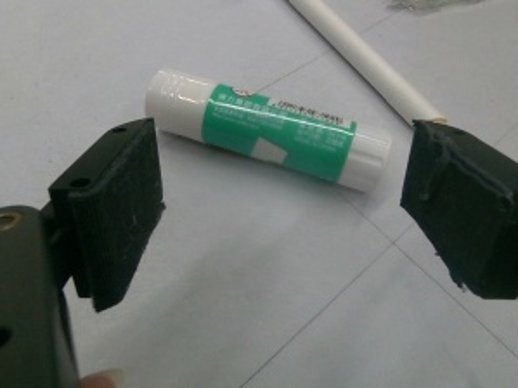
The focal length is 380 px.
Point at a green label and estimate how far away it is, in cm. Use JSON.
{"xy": [278, 132], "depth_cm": 14.1}
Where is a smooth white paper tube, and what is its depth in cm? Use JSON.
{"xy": [404, 97], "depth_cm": 17.0}
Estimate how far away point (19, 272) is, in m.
0.06
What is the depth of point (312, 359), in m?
0.12
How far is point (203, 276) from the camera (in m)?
0.13
